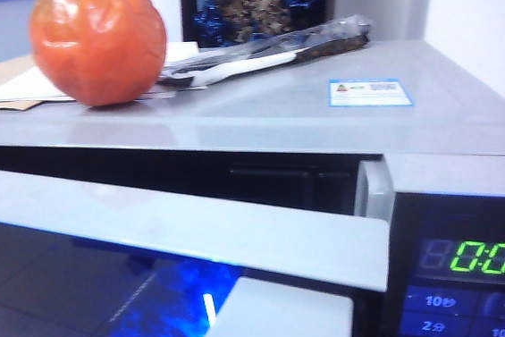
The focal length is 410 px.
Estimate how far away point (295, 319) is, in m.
0.100
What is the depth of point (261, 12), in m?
0.577
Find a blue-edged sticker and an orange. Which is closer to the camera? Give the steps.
Blue-edged sticker: at (370, 92), depth ≈ 26.8 cm
Orange: at (98, 43), depth ≈ 21.7 cm
Comparison: 21.7 < 26.8
Answer: orange
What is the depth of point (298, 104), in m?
0.256
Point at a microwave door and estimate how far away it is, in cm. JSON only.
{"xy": [157, 221], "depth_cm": 14.5}
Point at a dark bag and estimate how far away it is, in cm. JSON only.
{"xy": [273, 47], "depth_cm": 35.3}
